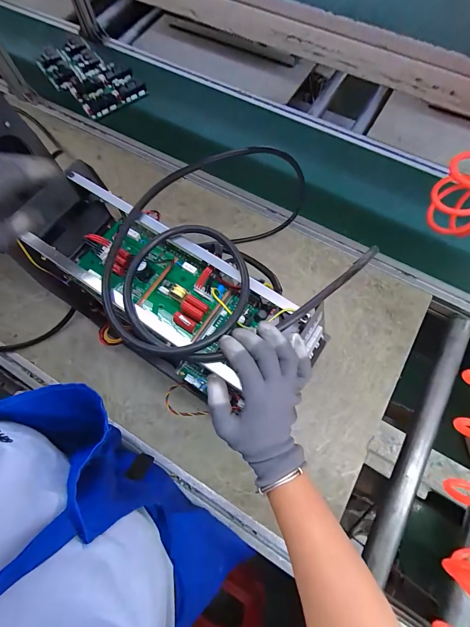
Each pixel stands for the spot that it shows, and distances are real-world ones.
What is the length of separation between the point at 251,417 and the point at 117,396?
436mm

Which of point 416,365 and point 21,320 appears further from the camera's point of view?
point 416,365

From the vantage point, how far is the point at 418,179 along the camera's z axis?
2.773 ft

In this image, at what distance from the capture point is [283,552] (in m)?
0.52

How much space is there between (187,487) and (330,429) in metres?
0.30

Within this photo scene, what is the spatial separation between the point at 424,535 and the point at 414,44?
59.47 inches

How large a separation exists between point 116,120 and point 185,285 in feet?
2.46

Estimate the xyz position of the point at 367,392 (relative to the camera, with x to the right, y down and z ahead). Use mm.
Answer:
(276, 164, 610)

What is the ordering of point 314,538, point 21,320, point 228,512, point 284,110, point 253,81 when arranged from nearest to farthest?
point 314,538
point 228,512
point 21,320
point 284,110
point 253,81

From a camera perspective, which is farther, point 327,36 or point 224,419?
point 327,36

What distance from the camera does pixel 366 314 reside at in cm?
66.4

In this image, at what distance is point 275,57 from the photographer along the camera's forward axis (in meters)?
0.91

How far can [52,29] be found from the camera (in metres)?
1.03

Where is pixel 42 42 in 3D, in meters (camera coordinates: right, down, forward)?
(-0.616, -0.868, 0.936)

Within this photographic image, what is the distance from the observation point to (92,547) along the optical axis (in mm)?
196

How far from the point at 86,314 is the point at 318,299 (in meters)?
0.50

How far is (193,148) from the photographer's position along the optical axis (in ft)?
2.62

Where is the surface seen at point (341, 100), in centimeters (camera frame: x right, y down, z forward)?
(44.6, -89.0, 122.1)

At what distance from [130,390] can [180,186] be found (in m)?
0.53

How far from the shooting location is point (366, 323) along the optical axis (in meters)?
0.66

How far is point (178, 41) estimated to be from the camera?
3.409 feet

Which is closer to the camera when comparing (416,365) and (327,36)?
(327,36)

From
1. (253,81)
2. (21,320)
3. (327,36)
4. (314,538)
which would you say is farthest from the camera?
(253,81)
